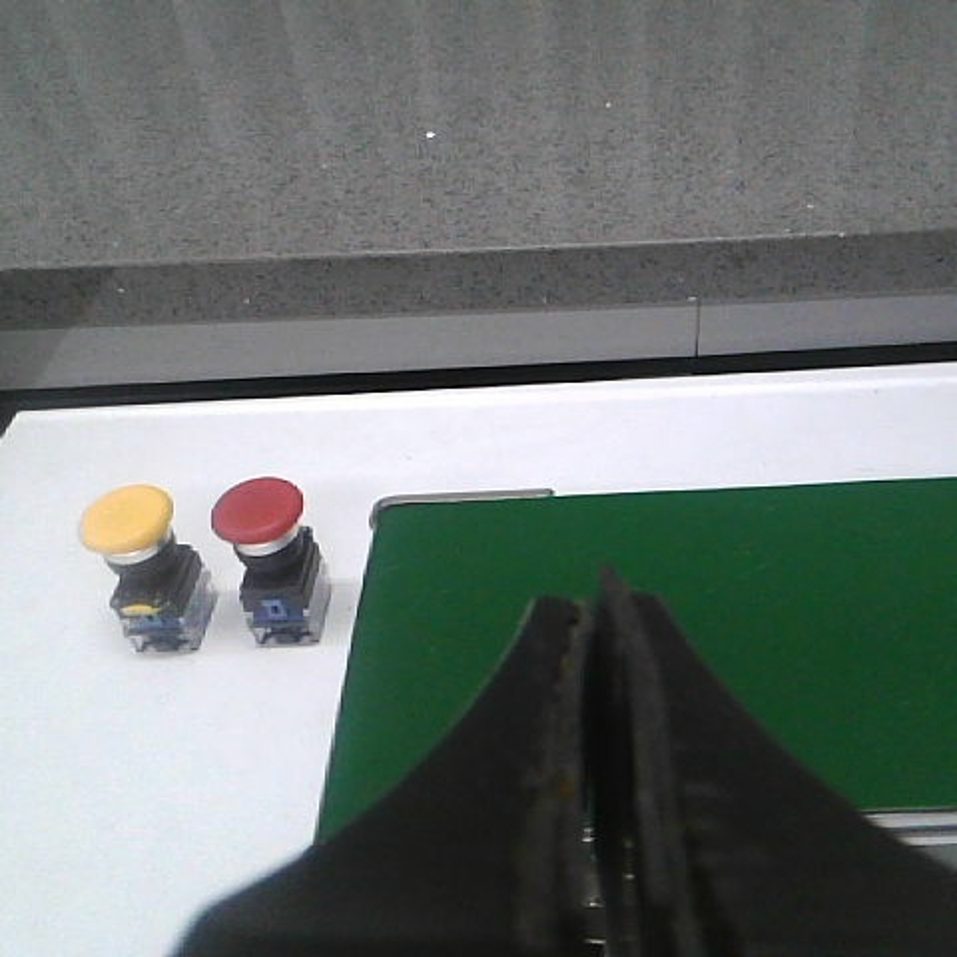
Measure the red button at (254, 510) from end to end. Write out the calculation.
Physical span ≈ 3.8 cm
Endpoints: (212, 510), (302, 510)
Span in the image = 302 − 212 = 90 px
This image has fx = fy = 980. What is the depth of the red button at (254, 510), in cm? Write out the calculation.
Distance = focal length × physical span ÷ span in the image = 980 × 3.8 ÷ 90 = 41.4 cm
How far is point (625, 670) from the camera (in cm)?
10.1
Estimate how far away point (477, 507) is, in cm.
42.2
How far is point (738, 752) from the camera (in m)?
0.081
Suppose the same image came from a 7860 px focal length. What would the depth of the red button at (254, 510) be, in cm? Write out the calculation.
Distance = focal length × physical span ÷ span in the image = 7860 × 3.8 ÷ 90 = 331.9 cm
